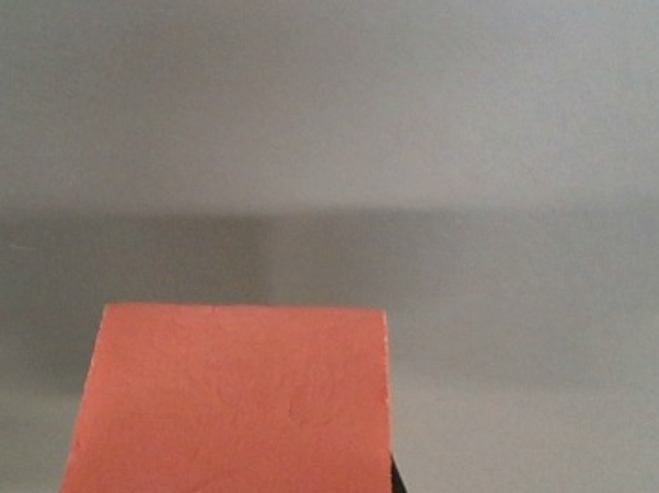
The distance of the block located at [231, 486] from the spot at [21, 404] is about 15.4 centimetres.
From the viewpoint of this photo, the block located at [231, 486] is 13.2 centimetres away.
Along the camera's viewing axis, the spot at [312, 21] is 18.7 centimetres out.
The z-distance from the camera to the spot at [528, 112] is 20.3 centimetres.
